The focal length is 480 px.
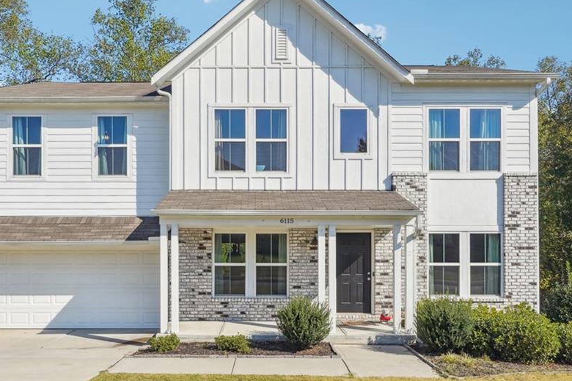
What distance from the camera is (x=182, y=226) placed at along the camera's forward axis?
11.6 m

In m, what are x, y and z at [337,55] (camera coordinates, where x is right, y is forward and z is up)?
(1.37, 12.67, 3.59)

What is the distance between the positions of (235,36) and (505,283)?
31.7ft

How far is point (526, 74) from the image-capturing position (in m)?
12.7

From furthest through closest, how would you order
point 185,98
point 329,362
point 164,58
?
1. point 164,58
2. point 185,98
3. point 329,362

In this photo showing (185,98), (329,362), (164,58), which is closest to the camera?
(329,362)

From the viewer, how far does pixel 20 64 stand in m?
23.7

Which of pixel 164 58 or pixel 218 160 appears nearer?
pixel 218 160

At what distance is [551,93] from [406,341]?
19.6m

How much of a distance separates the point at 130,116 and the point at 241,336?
6.71m

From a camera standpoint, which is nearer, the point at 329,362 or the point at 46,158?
the point at 329,362

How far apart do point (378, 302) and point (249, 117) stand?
602 centimetres

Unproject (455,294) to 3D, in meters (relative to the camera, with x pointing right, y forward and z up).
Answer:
(4.45, 12.93, -2.74)

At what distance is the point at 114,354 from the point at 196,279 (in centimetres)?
302

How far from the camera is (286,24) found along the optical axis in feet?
41.3

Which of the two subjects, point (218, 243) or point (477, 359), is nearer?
point (477, 359)

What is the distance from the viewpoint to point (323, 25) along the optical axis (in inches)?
497

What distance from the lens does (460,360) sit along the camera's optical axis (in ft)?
32.1

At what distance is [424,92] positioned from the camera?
12.9 meters

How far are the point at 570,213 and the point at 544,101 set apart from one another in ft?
27.8

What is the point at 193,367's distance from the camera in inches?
364

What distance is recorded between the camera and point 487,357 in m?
10.1

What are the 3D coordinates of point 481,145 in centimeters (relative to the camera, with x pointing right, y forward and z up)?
(522, 1300, 121)
